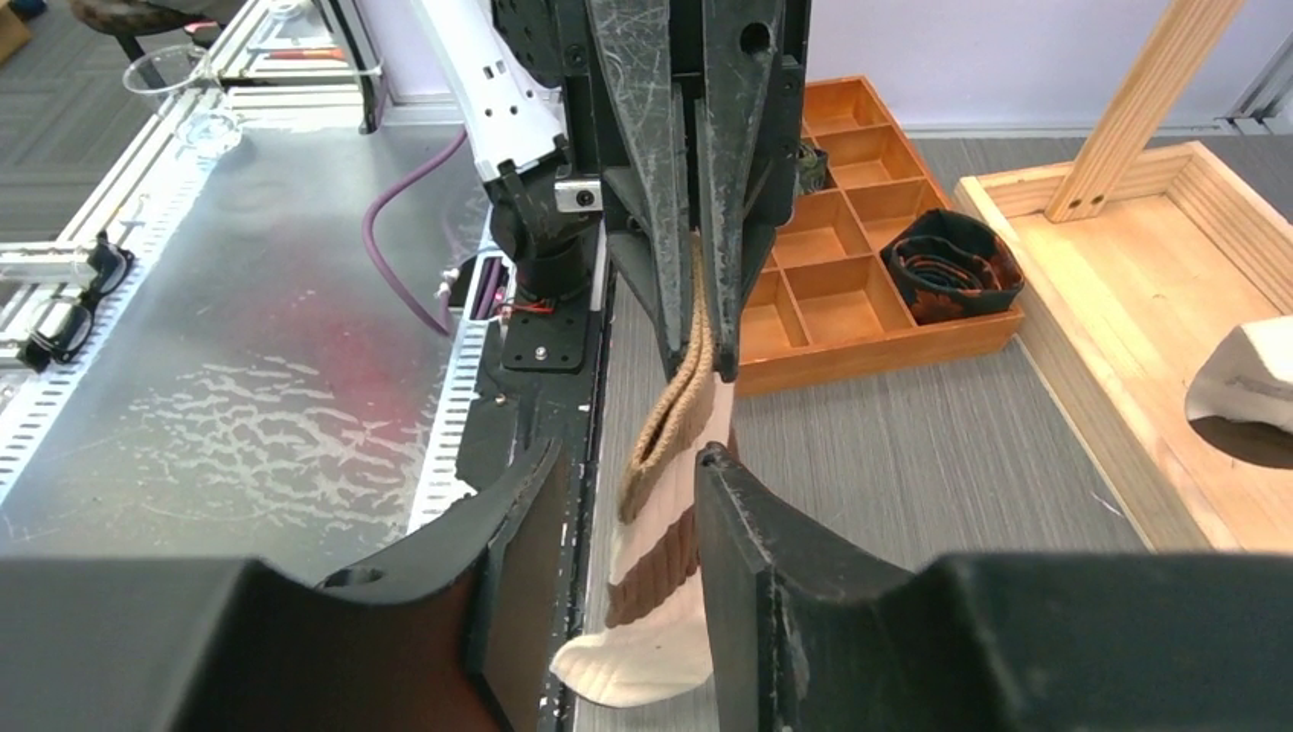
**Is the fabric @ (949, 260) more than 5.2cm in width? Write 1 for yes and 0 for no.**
1

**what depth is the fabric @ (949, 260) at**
54.7cm

